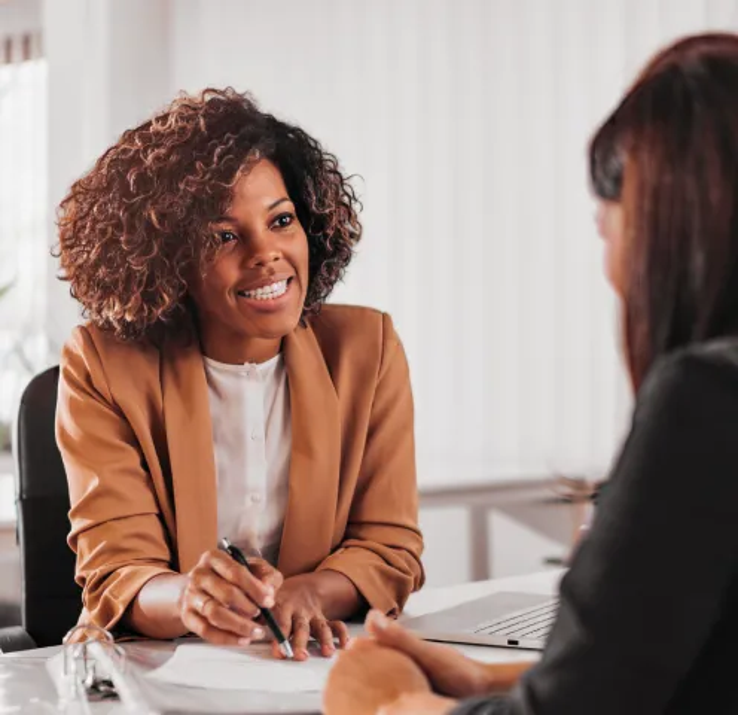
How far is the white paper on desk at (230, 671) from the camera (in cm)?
129.0
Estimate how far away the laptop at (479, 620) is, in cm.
156.8
